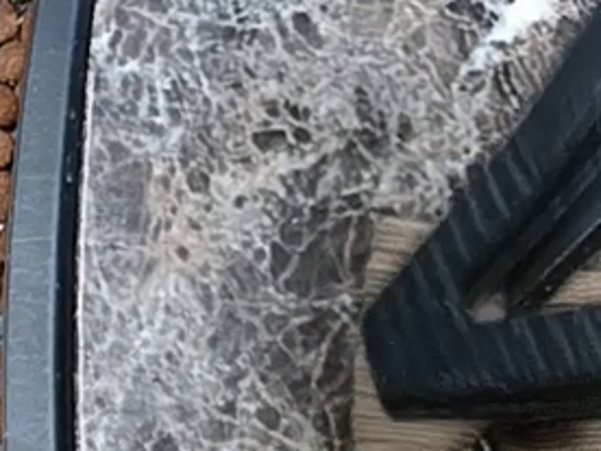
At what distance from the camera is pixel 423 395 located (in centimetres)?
9.0

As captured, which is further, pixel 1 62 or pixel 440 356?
pixel 1 62

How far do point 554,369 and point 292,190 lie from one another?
0.185ft

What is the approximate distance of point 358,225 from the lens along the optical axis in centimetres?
12.0

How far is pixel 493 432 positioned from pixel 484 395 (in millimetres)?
27

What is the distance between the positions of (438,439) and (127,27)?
85 mm

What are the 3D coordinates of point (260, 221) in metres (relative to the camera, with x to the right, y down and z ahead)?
(-0.006, -0.001, 0.118)

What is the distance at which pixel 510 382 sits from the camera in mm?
81

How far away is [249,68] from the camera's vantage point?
126 millimetres

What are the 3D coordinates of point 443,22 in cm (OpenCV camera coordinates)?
(2.7, -3.8, 13.5)

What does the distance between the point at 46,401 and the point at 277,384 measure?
3.5cm

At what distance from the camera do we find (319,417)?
11.0cm

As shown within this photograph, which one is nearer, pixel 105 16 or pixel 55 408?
pixel 55 408

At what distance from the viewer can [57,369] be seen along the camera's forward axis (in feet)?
0.350

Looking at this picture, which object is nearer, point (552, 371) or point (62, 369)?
point (552, 371)

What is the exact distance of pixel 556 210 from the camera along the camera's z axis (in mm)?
93

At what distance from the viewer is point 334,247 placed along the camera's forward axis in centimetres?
11.9

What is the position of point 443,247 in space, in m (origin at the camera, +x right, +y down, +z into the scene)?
(0.018, 0.003, 0.091)

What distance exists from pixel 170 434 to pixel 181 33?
0.220 ft

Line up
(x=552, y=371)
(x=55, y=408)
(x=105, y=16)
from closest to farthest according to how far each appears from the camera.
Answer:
(x=552, y=371)
(x=55, y=408)
(x=105, y=16)

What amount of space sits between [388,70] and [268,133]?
0.025 m

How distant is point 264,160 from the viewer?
0.398 feet

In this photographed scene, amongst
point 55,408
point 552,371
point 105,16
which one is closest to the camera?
point 552,371
